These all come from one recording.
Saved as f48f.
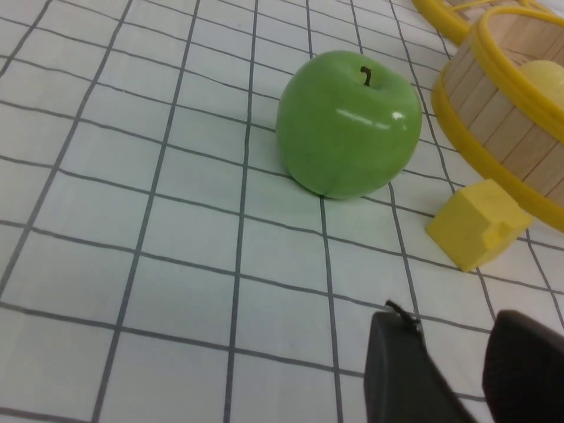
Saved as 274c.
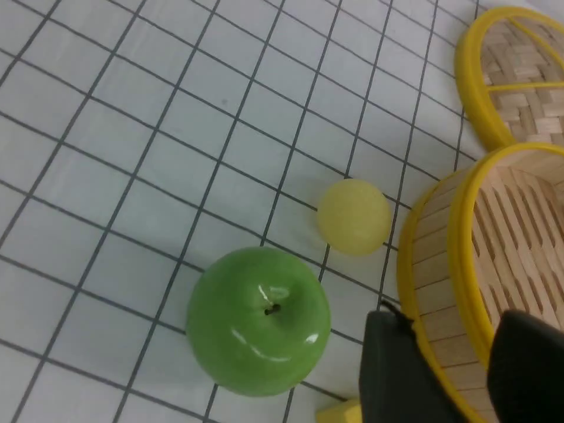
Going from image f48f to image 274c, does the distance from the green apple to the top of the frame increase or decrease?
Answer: increase
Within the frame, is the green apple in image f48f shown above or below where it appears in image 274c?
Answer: above
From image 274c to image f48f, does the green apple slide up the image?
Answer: yes
